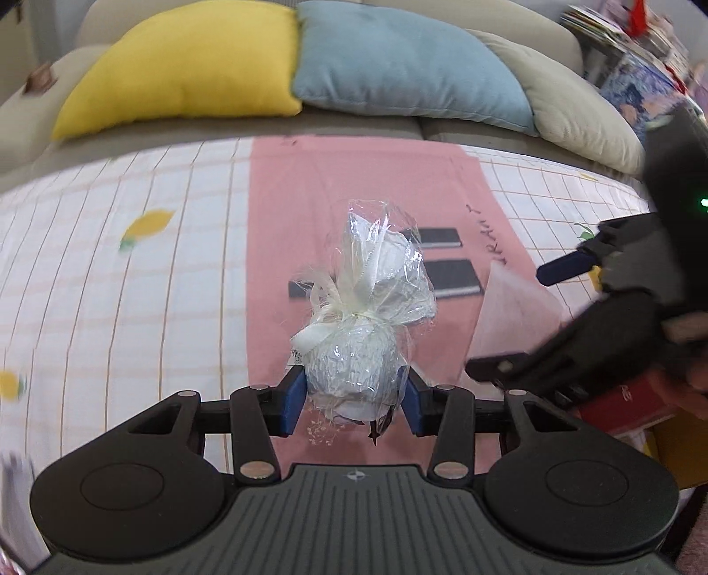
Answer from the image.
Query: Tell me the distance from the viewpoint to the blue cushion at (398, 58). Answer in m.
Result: The blue cushion at (398, 58) sits about 0.386 meters away.
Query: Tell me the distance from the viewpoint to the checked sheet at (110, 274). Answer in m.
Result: The checked sheet at (110, 274) sits about 0.241 meters away.
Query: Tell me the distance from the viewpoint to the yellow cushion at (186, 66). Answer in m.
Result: The yellow cushion at (186, 66) sits about 0.323 meters away.
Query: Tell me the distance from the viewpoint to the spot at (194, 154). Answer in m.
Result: The spot at (194, 154) sits about 0.339 meters away.
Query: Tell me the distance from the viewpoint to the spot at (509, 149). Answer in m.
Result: The spot at (509, 149) sits about 0.492 meters away.
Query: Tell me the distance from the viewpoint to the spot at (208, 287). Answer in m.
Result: The spot at (208, 287) sits about 0.251 meters away.
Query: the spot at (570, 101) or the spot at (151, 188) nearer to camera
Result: Closer: the spot at (151, 188)
